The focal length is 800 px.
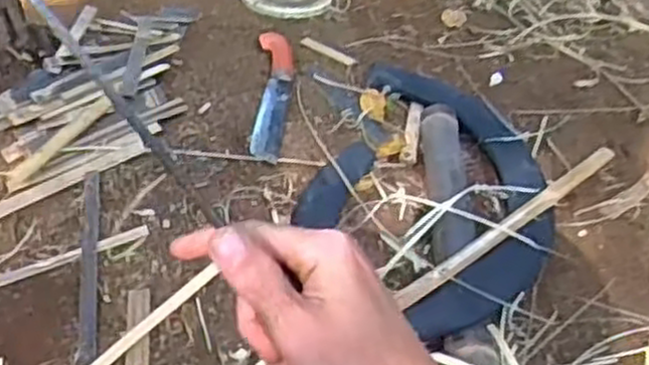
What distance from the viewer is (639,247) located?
123.3 centimetres

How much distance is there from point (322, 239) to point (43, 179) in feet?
2.851

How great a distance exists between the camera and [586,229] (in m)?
1.238

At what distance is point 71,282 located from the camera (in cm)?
105.3

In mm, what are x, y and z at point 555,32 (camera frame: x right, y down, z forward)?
(472, -311, 1716)

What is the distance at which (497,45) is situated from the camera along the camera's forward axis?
1.678m

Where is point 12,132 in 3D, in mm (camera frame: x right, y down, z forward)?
(-487, -79, 1196)

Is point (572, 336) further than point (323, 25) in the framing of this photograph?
No

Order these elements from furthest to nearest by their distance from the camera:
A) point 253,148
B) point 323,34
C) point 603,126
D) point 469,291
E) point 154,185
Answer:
point 323,34 → point 603,126 → point 253,148 → point 154,185 → point 469,291

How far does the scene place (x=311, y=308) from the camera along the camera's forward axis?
37.5 centimetres

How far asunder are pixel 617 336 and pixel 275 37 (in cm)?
82.4

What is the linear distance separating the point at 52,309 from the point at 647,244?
2.824 ft

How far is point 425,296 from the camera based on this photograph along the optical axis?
3.477ft

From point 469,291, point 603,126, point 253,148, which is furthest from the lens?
point 603,126

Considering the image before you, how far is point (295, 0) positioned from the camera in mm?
1725

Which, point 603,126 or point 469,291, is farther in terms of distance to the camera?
point 603,126

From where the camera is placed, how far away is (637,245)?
4.049 feet

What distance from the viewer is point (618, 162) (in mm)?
1399

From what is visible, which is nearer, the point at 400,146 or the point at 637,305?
the point at 637,305

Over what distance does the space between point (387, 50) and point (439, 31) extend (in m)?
0.159

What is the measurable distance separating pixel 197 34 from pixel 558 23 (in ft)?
2.494

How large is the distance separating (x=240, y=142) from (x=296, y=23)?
1.627 feet

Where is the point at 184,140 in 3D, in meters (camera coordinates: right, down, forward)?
(-0.222, -0.067, 1.245)
